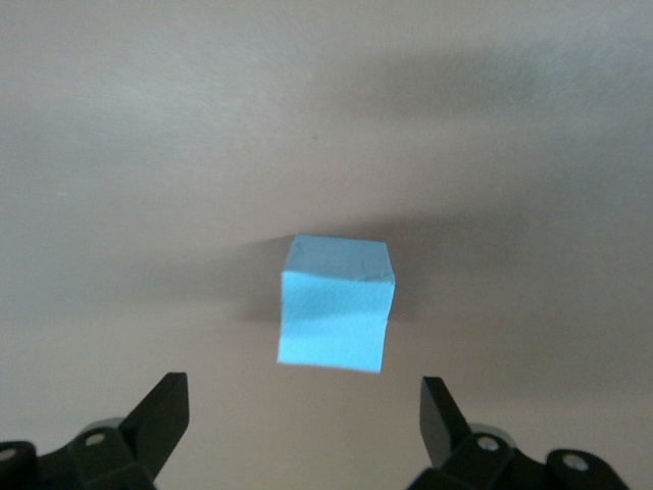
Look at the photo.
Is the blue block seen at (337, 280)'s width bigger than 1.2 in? yes
